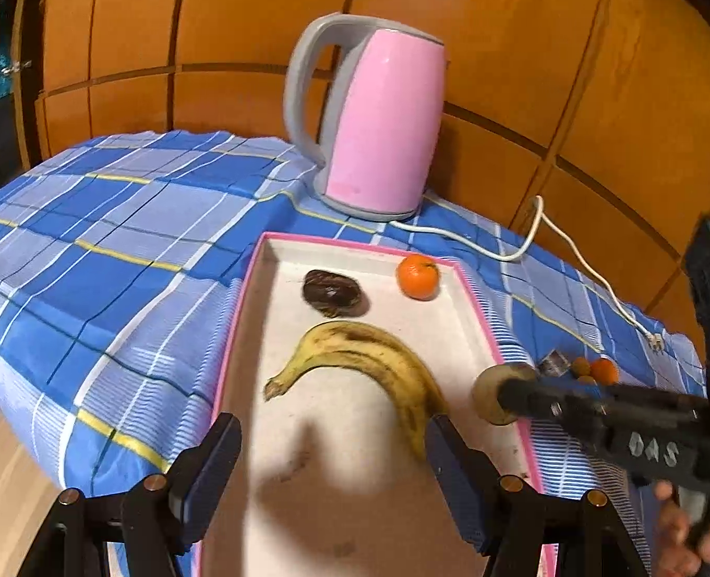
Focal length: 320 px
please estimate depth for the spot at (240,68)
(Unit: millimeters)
490mm

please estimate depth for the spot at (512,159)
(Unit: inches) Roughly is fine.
18in

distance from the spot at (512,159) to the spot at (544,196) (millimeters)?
87mm

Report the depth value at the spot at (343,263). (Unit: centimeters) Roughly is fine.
29cm

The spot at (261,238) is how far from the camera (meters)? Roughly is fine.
0.26m

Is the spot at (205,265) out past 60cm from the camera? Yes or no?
No

